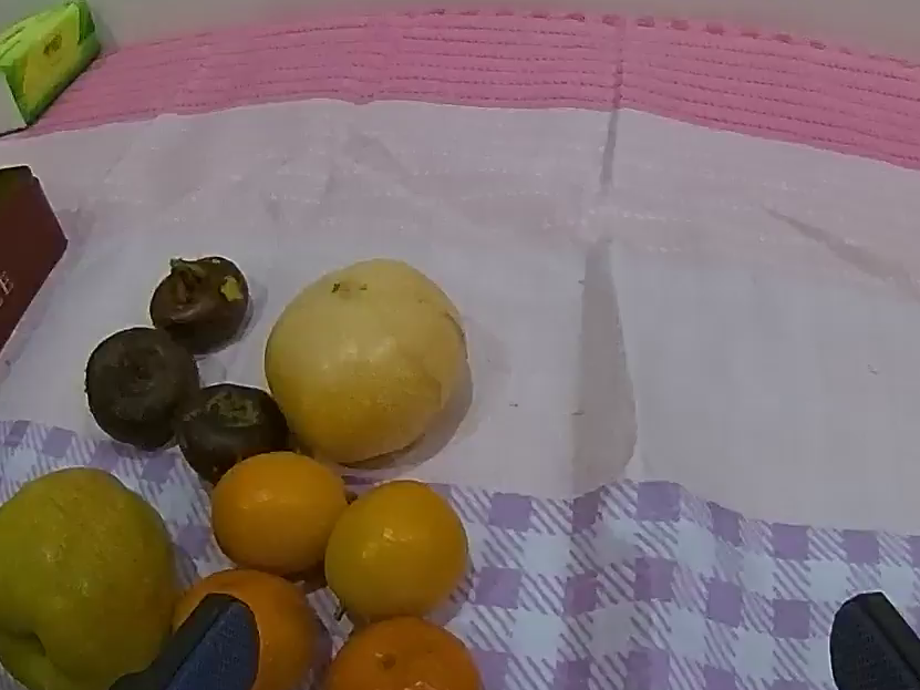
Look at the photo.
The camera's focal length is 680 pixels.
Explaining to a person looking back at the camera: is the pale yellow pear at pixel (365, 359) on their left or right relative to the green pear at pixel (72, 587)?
Left.
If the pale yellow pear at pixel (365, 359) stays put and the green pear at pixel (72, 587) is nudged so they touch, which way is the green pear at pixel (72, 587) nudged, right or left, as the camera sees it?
Right.
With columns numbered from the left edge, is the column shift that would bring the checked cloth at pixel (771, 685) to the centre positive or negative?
Negative.
